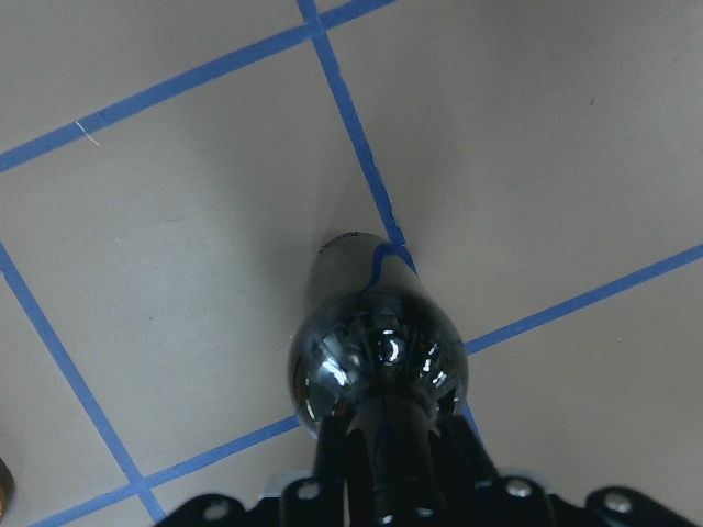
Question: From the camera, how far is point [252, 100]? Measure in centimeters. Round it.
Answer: 32

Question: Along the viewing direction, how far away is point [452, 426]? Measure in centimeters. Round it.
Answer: 15

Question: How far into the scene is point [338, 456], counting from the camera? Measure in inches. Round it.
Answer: 5

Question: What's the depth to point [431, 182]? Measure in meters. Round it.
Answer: 0.34

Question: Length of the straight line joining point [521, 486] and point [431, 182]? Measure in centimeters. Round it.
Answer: 25

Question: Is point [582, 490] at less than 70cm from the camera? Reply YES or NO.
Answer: YES

